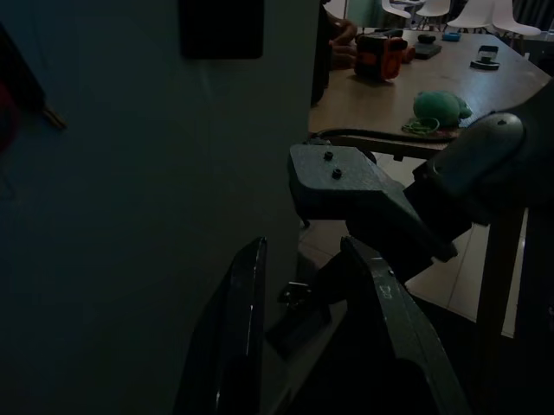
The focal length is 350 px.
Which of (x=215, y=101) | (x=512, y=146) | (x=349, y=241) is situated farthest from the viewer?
(x=215, y=101)

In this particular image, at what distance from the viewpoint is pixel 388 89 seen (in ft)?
2.426

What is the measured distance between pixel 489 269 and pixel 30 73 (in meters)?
0.687

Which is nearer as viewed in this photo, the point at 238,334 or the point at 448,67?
the point at 238,334

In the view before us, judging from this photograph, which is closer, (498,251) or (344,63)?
(498,251)

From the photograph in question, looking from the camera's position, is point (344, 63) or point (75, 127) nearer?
point (75, 127)

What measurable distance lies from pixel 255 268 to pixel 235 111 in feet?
0.864

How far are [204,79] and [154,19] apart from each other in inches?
2.48

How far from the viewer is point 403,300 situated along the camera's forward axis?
0.264 feet

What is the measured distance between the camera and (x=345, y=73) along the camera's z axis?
32.84 inches

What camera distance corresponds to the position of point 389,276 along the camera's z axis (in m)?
0.088

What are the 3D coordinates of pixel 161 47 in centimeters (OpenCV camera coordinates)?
(-8.1, -11.3, 24.1)

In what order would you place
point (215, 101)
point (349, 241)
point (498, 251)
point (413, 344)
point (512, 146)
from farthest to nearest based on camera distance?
point (498, 251), point (215, 101), point (512, 146), point (349, 241), point (413, 344)

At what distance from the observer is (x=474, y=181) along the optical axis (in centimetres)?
20.9

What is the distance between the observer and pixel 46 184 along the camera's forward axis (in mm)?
204

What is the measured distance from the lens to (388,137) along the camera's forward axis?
20.63 inches

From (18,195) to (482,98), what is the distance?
0.765 m

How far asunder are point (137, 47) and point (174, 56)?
3.3 centimetres

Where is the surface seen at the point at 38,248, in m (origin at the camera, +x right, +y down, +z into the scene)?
(-0.149, 0.026, 0.213)

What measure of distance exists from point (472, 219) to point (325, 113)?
0.452 m

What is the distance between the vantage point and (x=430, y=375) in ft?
0.212

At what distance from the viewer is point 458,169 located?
21.4 centimetres

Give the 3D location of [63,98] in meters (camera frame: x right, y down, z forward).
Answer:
(-0.122, -0.062, 0.196)
